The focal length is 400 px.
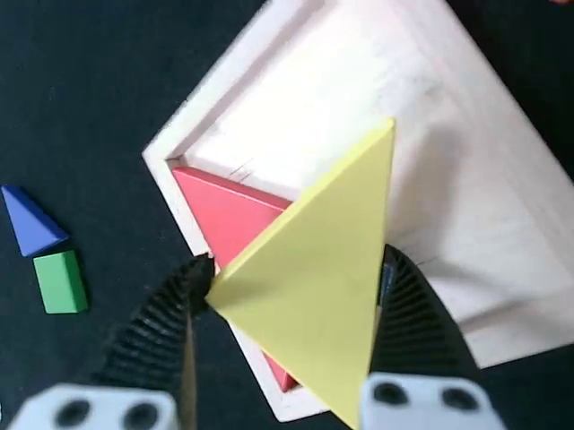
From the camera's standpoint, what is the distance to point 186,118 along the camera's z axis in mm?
159

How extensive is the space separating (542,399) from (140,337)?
4.29 inches

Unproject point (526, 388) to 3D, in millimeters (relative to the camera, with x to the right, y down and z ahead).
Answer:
(65, 49, 115)

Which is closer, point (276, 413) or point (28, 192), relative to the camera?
point (276, 413)

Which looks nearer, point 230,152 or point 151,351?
point 151,351

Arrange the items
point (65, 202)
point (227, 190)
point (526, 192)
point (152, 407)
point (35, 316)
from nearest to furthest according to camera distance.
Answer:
point (152, 407) → point (526, 192) → point (227, 190) → point (65, 202) → point (35, 316)

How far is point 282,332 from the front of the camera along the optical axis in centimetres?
13.0

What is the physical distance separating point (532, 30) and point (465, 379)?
0.08 meters

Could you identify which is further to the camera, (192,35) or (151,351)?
(192,35)

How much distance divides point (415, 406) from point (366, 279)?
0.167 feet

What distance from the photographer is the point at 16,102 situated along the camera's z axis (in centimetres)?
25.5

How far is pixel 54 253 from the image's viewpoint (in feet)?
0.83

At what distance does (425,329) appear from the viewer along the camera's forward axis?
94mm

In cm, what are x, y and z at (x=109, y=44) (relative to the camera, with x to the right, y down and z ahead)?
(-8.8, -8.1, 19.1)

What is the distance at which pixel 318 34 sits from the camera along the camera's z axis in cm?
12.7

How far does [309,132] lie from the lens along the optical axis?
136 mm

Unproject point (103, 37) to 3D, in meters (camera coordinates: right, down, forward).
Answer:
(-0.091, -0.085, 0.193)

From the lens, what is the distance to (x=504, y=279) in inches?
4.28

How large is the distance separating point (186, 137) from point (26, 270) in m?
0.20

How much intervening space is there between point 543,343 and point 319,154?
84 millimetres

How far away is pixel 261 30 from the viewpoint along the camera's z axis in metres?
0.13

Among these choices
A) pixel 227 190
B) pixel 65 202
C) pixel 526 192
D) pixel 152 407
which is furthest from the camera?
pixel 65 202

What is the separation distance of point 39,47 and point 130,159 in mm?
98
